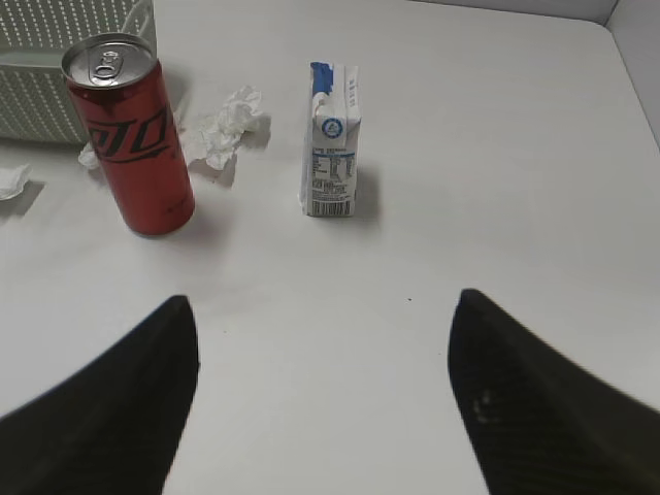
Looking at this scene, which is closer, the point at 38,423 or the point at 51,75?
the point at 38,423

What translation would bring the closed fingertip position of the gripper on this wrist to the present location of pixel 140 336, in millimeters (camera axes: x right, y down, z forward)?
(-35, -5, -25)

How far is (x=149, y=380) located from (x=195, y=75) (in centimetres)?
47.8

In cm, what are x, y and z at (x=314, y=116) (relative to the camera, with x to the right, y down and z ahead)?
(-1.2, -7.4, 33.3)

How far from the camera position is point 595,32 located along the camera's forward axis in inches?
24.31

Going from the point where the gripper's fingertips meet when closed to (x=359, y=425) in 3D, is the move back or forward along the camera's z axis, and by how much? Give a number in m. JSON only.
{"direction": "forward", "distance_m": 0.189}

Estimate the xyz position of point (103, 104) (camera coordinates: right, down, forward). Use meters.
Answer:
(-0.130, -0.071, 0.291)

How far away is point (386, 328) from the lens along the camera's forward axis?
35.3 centimetres

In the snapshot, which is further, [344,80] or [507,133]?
[507,133]

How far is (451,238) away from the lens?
40.6 centimetres

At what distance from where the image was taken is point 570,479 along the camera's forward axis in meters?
0.07

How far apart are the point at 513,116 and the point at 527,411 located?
47.3 centimetres

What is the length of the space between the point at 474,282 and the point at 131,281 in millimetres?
252

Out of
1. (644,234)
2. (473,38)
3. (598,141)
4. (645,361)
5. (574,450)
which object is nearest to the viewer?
(574,450)

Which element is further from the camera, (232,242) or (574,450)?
(232,242)

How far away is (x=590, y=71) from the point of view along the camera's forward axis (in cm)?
56.4

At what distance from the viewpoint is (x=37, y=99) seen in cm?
38.5

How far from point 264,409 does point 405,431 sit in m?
0.09

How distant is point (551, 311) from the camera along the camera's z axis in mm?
369

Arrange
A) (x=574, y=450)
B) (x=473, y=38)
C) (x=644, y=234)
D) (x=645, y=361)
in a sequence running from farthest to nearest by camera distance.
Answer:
(x=473, y=38)
(x=644, y=234)
(x=645, y=361)
(x=574, y=450)

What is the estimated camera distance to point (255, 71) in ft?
1.74

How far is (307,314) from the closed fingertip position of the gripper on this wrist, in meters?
0.24

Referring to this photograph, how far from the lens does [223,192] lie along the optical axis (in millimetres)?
423

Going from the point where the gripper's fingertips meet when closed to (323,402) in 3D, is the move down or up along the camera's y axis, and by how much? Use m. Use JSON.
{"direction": "down", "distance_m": 0.084}

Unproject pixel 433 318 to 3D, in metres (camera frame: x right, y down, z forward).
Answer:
(0.072, 0.063, 0.360)

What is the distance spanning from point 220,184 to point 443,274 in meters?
0.20

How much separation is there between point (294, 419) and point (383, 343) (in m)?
0.08
